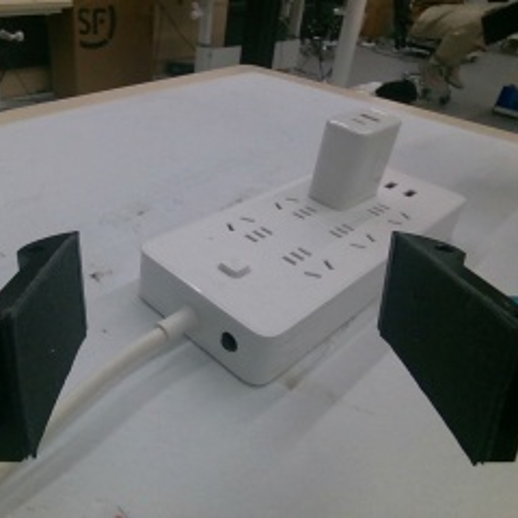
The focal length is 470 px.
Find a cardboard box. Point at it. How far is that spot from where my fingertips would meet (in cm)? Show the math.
Where the fingertips would meet: pixel (232, 289), depth ≈ 11.4 cm
Cardboard box: pixel (102, 31), depth ≈ 246.5 cm
Ahead = object depth - fingertip depth = 246.5 - 11.4 = 235.1 cm
Right of the fingertips ≈ -48.4 cm
Down from the fingertips ≈ -121.0 cm
Straight-line distance = √(ahead² + right² + down²) = √(235.1² + (-48.4)² + (-121.0)²) = 268.8 cm
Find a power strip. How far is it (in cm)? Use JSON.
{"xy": [273, 264], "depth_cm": 22.9}
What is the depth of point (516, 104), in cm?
275.6
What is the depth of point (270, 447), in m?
0.179
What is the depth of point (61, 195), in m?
0.332
